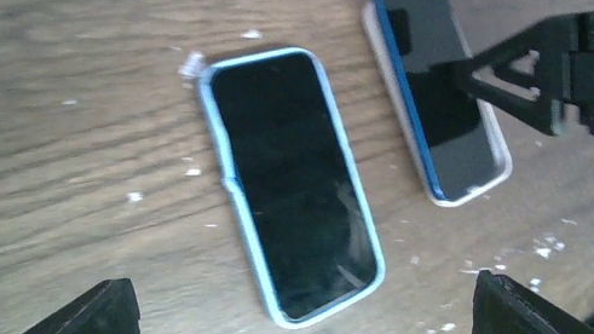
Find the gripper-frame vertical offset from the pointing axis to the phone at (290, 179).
Down 6.7 cm.

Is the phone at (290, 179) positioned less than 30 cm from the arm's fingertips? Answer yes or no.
Yes.

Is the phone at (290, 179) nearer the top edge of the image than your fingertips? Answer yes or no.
Yes.

